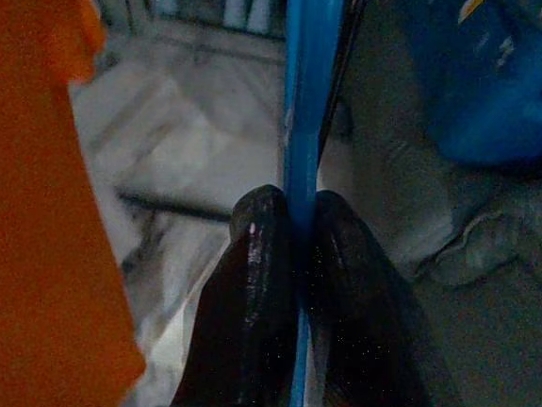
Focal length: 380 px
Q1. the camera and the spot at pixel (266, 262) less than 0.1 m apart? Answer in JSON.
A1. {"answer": true}

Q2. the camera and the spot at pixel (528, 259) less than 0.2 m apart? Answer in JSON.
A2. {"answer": false}

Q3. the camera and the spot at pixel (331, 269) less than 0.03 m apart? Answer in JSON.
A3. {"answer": false}

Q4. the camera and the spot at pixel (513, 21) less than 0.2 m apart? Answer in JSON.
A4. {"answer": false}

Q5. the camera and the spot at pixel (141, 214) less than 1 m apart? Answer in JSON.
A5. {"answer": true}

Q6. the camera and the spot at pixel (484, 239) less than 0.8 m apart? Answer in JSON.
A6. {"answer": true}

